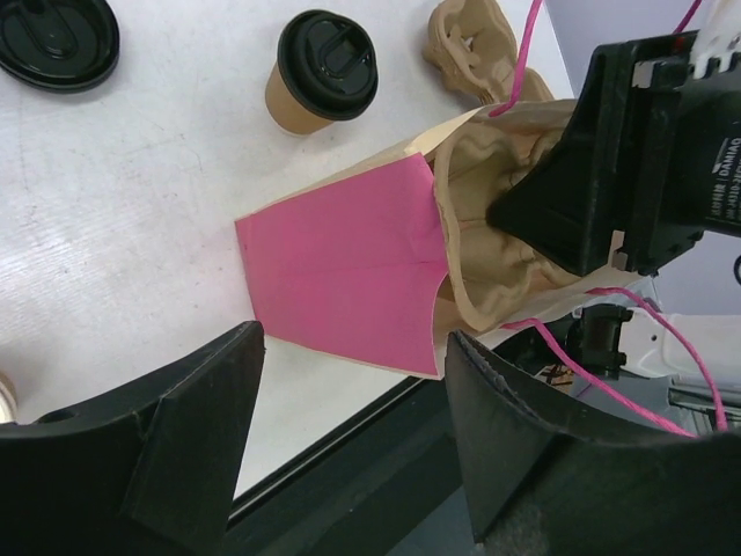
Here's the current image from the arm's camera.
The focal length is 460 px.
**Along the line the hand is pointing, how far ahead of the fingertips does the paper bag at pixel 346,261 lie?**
9.3 cm

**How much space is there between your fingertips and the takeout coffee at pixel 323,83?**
27.3 cm

